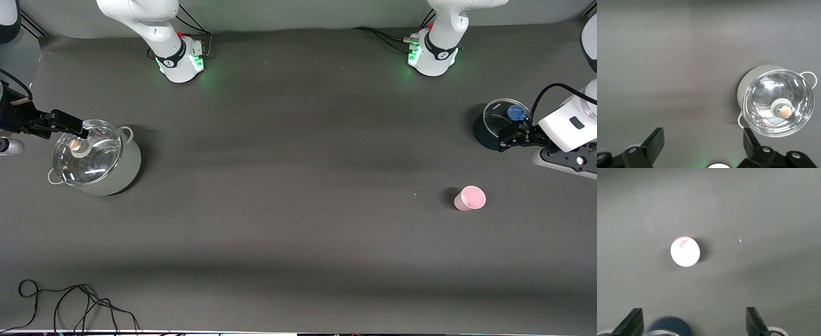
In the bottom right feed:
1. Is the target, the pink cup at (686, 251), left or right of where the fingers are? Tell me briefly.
Left, no doubt.
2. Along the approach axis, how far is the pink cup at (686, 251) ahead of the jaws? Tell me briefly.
Looks like 34.3 centimetres.
